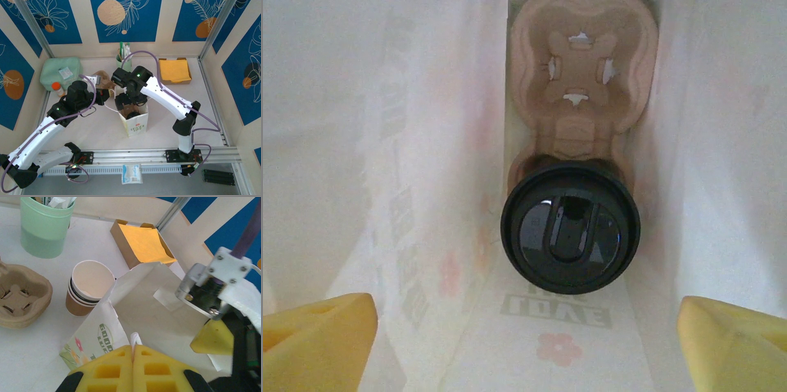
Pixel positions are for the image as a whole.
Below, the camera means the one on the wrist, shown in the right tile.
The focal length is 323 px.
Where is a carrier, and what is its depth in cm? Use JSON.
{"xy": [582, 82], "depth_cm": 28.5}
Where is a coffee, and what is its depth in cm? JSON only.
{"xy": [570, 237], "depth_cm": 19.4}
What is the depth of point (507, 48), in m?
0.245
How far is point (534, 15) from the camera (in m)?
0.237
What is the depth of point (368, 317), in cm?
9.2
